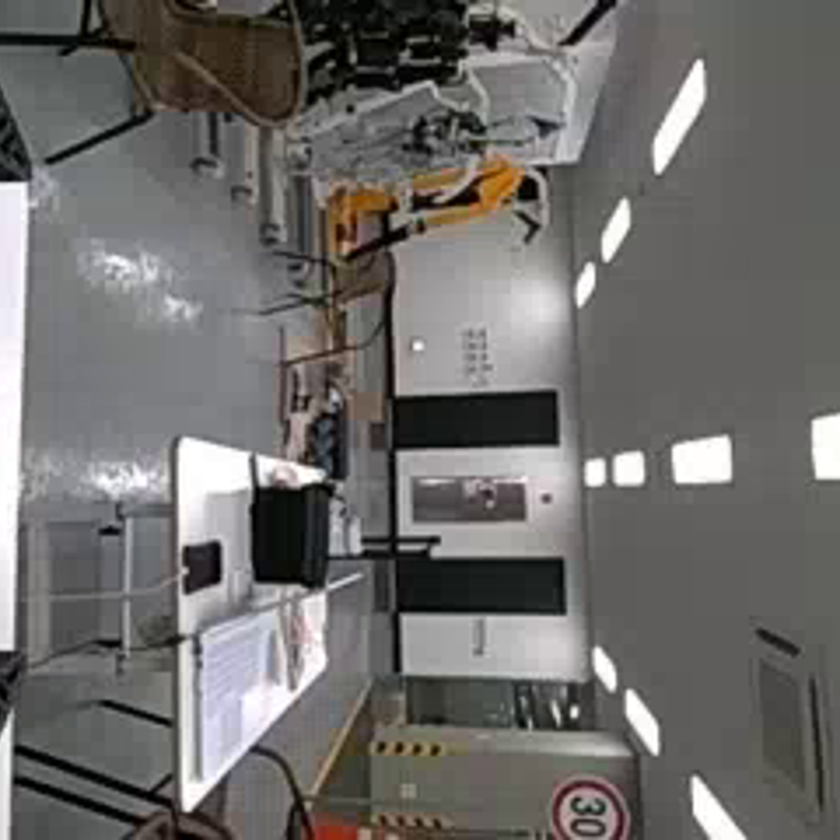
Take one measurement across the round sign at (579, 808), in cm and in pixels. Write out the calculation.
Actual size: about 45.0 cm
Endpoints: (551, 808), (624, 808)
Size in the image = 624 - 551 = 73 px
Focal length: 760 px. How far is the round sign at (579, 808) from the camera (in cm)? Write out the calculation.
Depth = focal length * actual size / size in the image = 760 * 45.0 / 73 = 468.5 cm
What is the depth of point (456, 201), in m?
5.696
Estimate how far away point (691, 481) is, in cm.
513.9
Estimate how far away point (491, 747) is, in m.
7.335
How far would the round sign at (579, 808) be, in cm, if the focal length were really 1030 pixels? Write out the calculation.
Depth = focal length * actual size / size in the image = 1030 * 45.0 / 73 = 634.9 cm
